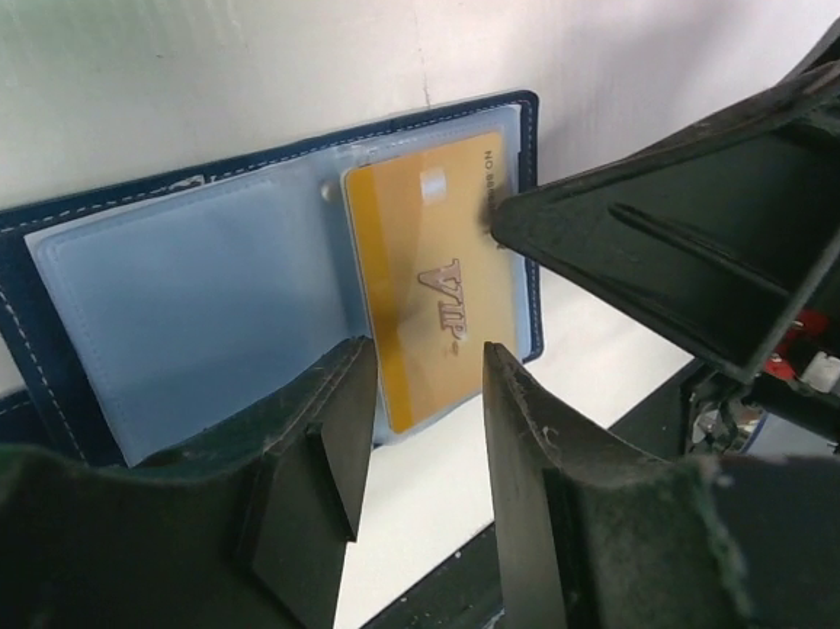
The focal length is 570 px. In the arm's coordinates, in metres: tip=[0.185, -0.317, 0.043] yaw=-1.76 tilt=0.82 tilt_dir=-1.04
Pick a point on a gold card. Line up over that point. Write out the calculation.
Gold card: at (439, 281)
Spot straight below the gripper: (369, 311)
Gap right in the picture ~ 0.026 m
Gap up in the picture ~ 0.004 m
Picture right, in the arm's axes = (cos(yaw), sin(yaw)) = (cos(-1.76), sin(-1.76)) = (-0.188, -0.982)
Picture up, in the arm's axes = (-sin(yaw), cos(yaw)) = (0.982, -0.188)
Move = gap right * picture right + gap up * picture up = 0.026 * (-0.188, -0.982) + 0.004 * (0.982, -0.188) = (-0.001, -0.026) m
New position = tip + move = (0.185, -0.317) + (-0.001, -0.026) = (0.184, -0.343) m
Distance to move = sqrt((-0.001)**2 + (-0.026)**2) = 0.026 m
Lined up before moving (within 0.02 m)? 0.026 >= 0.02, so no
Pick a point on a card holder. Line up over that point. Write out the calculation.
Card holder: at (128, 375)
Spot straight below the gripper: (369, 311)
Gap right in the picture ~ -0.065 m
Gap up in the picture ~ 0.000 m
Picture right, in the arm's axes = (cos(yaw), sin(yaw)) = (cos(-1.76), sin(-1.76)) = (-0.188, -0.982)
Picture up, in the arm's axes = (-sin(yaw), cos(yaw)) = (0.982, -0.188)
Move = gap right * picture right + gap up * picture up = -0.065 * (-0.188, -0.982) + 0.000 * (0.982, -0.188) = (0.012, 0.064) m
New position = tip + move = (0.185, -0.317) + (0.012, 0.064) = (0.197, -0.253) m
Distance to move = sqrt(0.012**2 + 0.064**2) = 0.065 m
Lined up before moving (within 0.02 m)? 0.065 >= 0.02, so no
